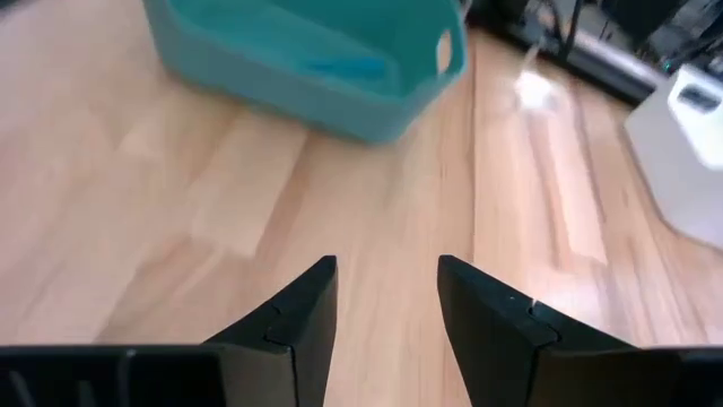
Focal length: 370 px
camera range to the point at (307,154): 25.0 cm
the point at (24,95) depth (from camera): 19.8 cm
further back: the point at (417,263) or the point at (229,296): the point at (417,263)
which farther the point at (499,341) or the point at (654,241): the point at (654,241)
